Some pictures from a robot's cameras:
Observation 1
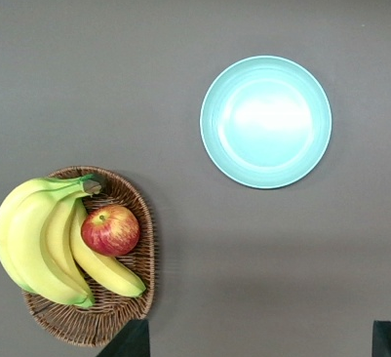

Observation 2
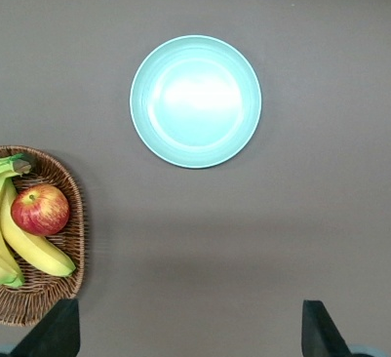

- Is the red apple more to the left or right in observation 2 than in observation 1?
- Left.
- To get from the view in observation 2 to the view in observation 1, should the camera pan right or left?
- Left.
